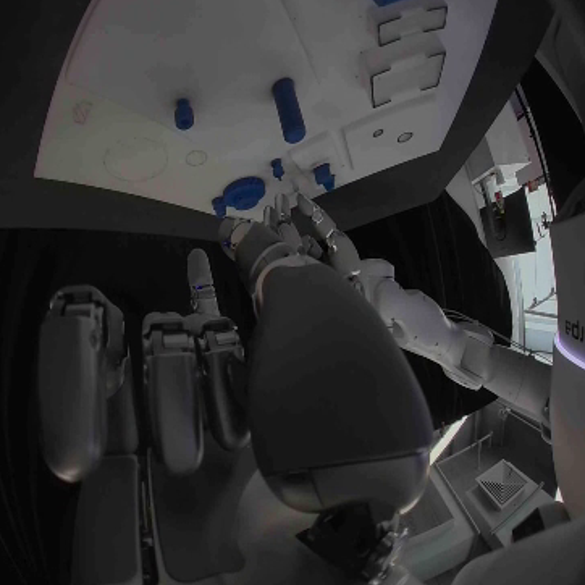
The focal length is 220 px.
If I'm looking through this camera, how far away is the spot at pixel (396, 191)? 0.500 meters.
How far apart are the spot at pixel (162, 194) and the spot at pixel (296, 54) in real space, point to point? 0.205 meters.
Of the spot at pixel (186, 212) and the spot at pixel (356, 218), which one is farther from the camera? The spot at pixel (356, 218).
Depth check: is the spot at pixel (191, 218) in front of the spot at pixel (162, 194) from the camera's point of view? Nope.
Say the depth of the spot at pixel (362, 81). 0.152 meters.
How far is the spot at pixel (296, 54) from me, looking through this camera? 0.109 meters.
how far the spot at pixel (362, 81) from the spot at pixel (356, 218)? 0.524 meters.
